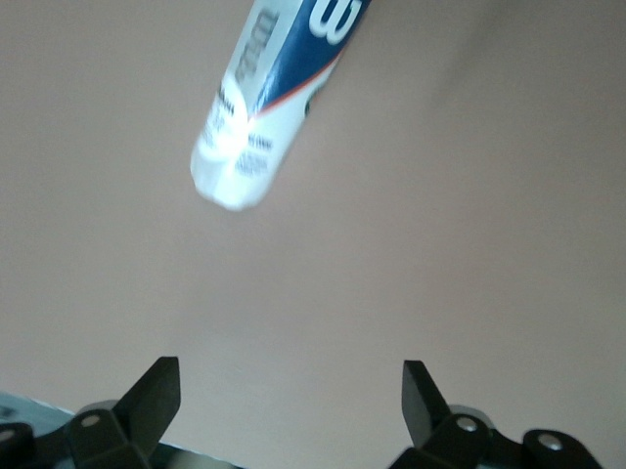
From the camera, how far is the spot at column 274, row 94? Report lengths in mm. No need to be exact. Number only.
282
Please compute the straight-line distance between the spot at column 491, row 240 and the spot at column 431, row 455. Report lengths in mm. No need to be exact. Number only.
380
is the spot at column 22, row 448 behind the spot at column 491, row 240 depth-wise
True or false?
false
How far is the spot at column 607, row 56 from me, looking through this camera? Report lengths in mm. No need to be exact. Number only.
319
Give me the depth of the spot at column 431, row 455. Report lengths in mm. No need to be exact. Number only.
86
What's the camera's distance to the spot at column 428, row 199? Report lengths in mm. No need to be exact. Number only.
400
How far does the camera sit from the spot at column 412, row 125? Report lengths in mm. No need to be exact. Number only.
360
